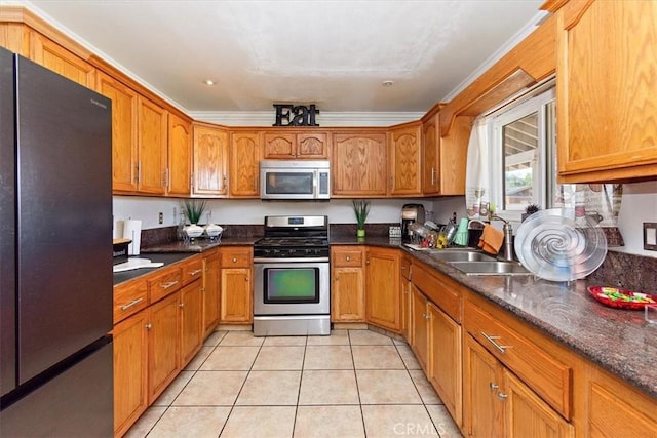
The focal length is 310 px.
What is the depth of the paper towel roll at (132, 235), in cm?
237.9
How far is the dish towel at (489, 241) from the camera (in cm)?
221.7
